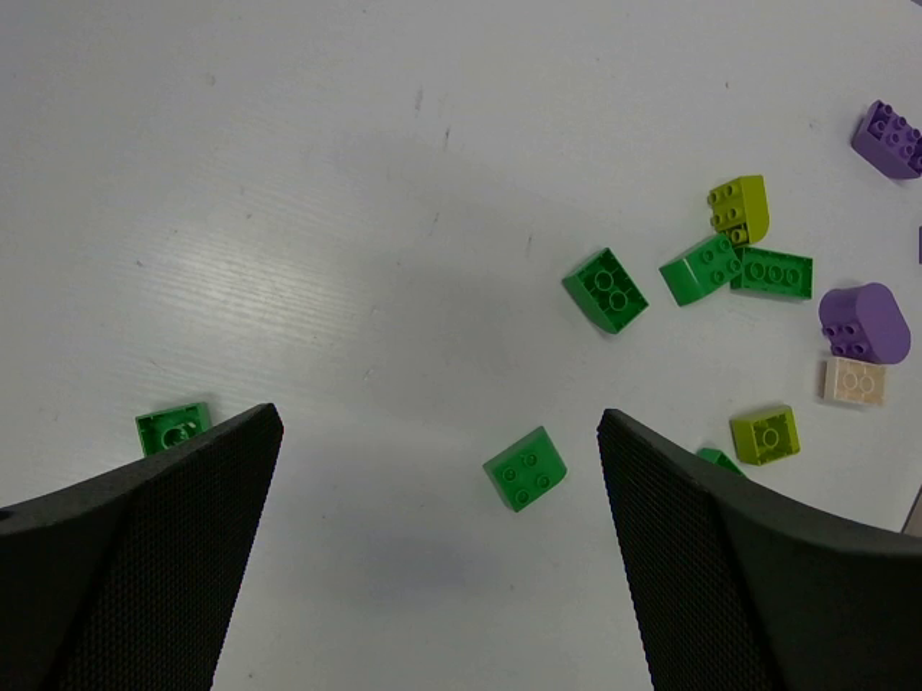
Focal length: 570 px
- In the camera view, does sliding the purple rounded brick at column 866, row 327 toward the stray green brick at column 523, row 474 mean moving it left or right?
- left
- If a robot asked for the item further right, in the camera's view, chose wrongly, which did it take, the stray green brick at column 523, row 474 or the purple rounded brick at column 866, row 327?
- the stray green brick
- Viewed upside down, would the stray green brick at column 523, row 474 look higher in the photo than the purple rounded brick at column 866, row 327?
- yes
